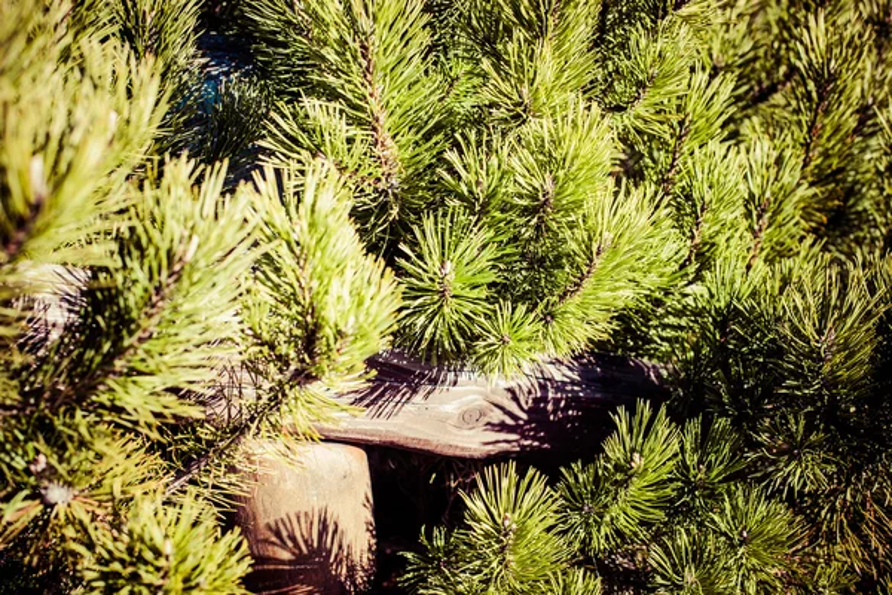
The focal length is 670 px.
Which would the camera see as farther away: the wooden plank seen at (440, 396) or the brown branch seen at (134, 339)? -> The wooden plank.
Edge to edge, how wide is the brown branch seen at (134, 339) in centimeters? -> 1.2 cm.
